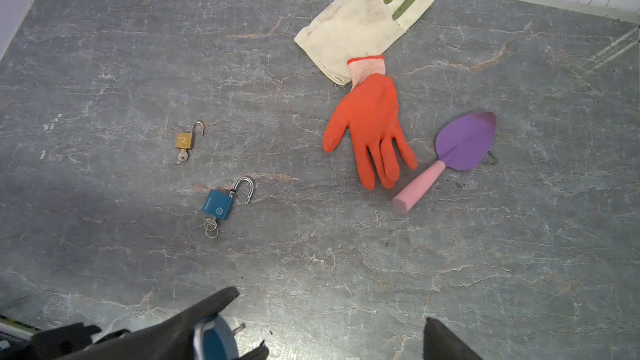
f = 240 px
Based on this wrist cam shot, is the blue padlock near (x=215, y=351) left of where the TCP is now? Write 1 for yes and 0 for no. 1
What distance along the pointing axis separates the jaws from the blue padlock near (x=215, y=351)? ~0.005 metres
